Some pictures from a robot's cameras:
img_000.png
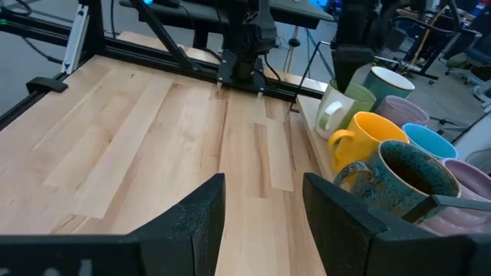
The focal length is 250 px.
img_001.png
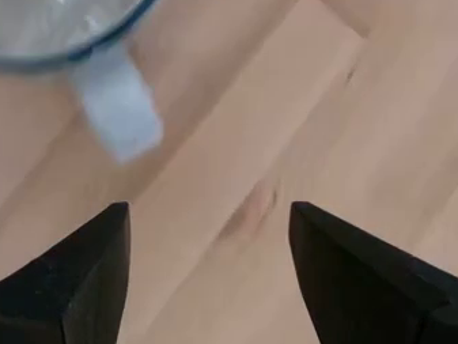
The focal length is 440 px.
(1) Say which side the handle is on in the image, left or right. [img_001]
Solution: left
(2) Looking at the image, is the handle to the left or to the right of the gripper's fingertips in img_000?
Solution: right
